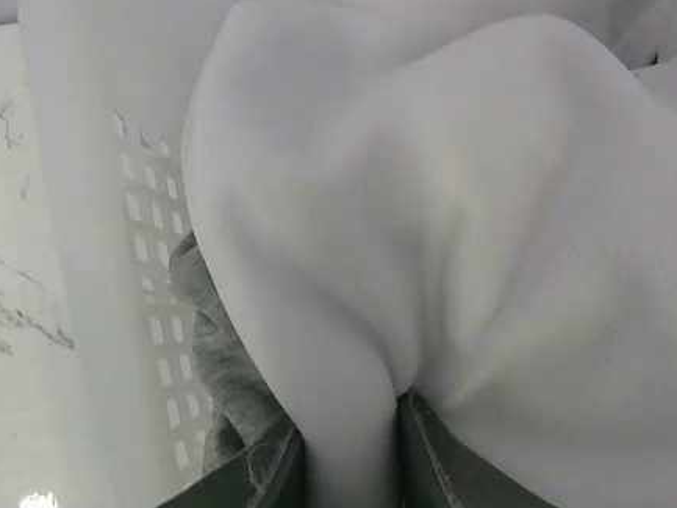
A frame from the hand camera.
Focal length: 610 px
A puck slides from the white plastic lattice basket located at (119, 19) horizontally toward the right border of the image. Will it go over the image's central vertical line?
yes
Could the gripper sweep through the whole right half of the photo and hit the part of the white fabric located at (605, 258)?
yes
